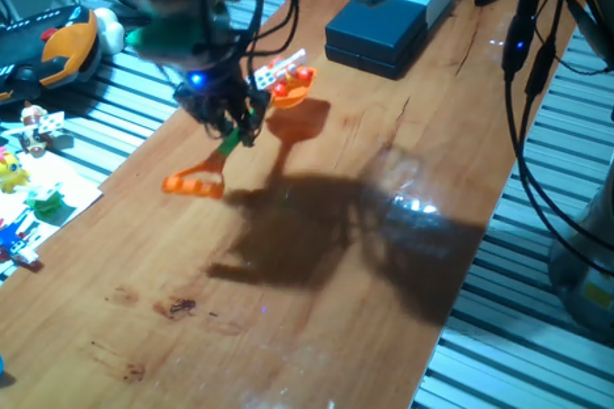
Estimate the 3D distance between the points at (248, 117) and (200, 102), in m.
0.071
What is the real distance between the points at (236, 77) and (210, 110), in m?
0.077
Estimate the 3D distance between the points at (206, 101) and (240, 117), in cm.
5.0
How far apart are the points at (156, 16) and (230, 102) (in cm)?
16.4
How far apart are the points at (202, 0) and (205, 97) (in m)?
0.168
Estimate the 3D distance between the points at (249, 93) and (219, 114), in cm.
8.5
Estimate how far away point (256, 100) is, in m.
0.792
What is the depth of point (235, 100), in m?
0.792
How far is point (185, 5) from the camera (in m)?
0.641
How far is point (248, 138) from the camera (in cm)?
85.9
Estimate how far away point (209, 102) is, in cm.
79.6
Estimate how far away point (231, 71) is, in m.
0.749
